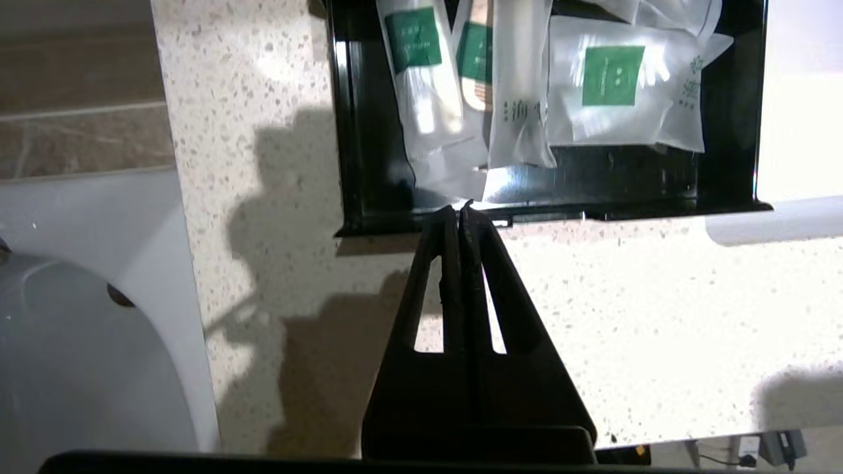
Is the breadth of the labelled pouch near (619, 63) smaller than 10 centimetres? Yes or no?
Yes.
